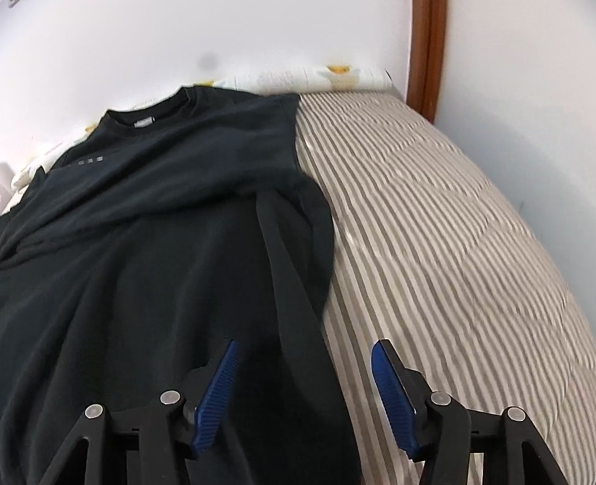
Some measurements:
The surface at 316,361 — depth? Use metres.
The surface at 316,361 sits about 0.122m away.
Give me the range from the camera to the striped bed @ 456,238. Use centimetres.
Maybe 20.1cm.
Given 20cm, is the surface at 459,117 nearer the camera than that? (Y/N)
N.
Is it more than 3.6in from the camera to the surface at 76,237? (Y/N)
Y.
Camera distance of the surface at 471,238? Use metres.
0.201m from the camera.
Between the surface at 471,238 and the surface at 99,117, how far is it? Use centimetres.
Roughly 67.3cm in a straight line.
